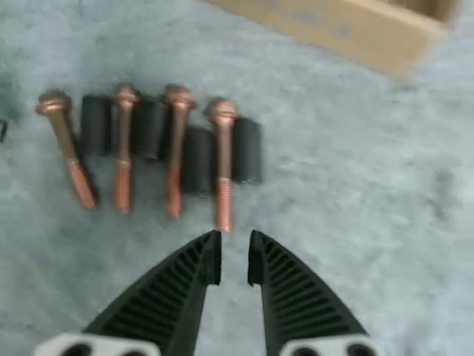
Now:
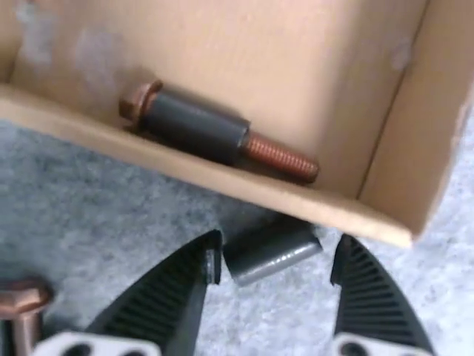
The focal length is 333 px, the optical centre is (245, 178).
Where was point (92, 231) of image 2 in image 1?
[226, 70]
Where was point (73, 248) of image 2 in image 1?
[211, 80]
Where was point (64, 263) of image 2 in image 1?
[203, 89]
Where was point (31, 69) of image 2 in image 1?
out of view
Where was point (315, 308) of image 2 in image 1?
[371, 135]
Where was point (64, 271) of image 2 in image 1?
[202, 94]
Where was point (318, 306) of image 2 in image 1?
[374, 133]
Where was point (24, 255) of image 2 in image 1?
[177, 82]
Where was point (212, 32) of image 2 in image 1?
out of view
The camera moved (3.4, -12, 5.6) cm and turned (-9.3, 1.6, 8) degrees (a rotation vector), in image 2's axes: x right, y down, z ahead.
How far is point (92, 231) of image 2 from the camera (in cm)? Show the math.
Match in image 1: (226, 70)
Lens distortion: small
With the camera's turn undone = (226, 70) rotated by (9.3, -1.6, -8) degrees = (195, 11)
Disparity in y = 11 - 231 = -220 px
Pixels from centre = 11 - 178 = -167 px
Depth = (focal length * move down - pixels from centre * move ahead) / disparity = (333 * (-12) - (-167) * 5.6) / (-220) = (-3996 - (-935.2)) / (-220) = -3060.8 / (-220) = 13.9 cm
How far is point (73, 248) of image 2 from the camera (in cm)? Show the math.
Match in image 1: (211, 80)
Lens distortion: small
With the camera's turn undone = (211, 80) rotated by (9.3, -1.6, -8) degrees = (181, 24)
Disparity in y = 24 - 248 = -224 px
Pixels from centre = 24 - 178 = -154 px
Depth = (focal length * move down - pixels from centre * move ahead) / disparity = (333 * (-12) - (-154) * 5.6) / (-224) = (-3996 - (-862.4)) / (-224) = -3133.6 / (-224) = 14.0 cm
